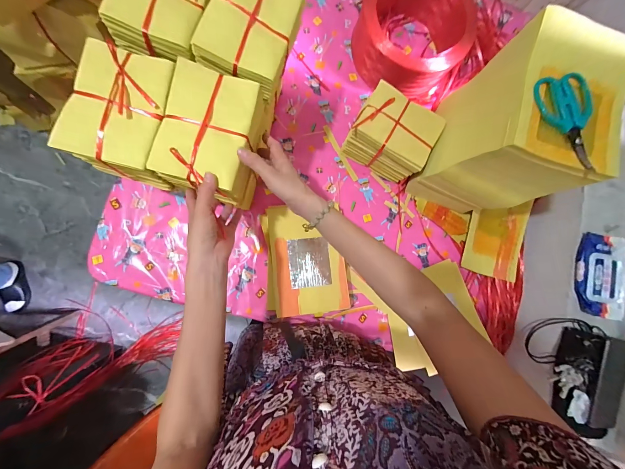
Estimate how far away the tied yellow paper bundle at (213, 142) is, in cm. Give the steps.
Edge pixels: (216, 71), (182, 187)
Actual size ≈ 19.5 cm
Apparent size = √((216 − 182)² + (187 − 71)²) = 121 px
Focal length ≈ 270 px
Depth = focal length × actual size ÷ apparent size = 270 × 19.5 ÷ 121 = 43.5 cm
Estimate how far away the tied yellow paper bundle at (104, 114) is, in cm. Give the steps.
Edge pixels: (48, 144), (168, 182)
Actual size ≈ 19.2 cm
Apparent size = √((168 − 48)² + (182 − 144)²) = 126 px
Depth = focal length × actual size ÷ apparent size = 270 × 19.2 ÷ 126 = 41.1 cm
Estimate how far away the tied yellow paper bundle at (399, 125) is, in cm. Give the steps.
Edge pixels: (414, 102), (373, 171)
Actual size ≈ 18.6 cm
Apparent size = √((414 − 373)² + (171 − 102)²) = 80 px
Depth = focal length × actual size ÷ apparent size = 270 × 18.6 ÷ 80 = 62.8 cm
